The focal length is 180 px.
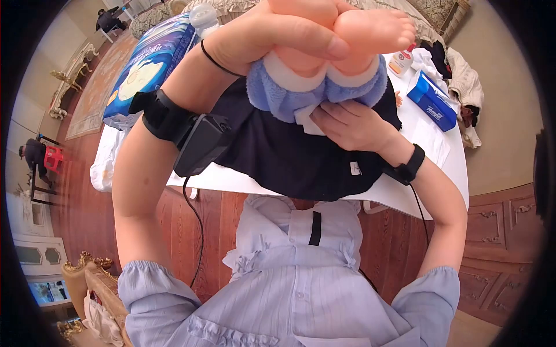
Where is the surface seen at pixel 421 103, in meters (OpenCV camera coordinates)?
(0.385, -0.191, 0.329)

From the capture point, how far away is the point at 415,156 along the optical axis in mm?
213

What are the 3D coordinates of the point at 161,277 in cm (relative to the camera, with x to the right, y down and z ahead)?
(-12.1, 10.7, 13.0)

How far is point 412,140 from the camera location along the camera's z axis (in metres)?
0.32

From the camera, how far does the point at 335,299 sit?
8.17 inches

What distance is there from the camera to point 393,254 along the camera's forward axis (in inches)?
38.20

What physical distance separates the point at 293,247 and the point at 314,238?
0.07m

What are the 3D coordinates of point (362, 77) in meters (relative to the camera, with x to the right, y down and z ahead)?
(0.069, -0.080, 0.119)

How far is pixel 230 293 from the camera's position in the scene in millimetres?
189

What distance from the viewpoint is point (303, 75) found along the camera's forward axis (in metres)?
0.11

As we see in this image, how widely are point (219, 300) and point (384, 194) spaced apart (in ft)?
1.12

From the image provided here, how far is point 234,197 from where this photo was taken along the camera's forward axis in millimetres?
1077

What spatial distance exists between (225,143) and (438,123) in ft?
1.77

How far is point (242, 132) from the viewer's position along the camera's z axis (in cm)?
33.6

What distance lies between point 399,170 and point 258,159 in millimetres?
247

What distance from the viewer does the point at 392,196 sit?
0.31 m
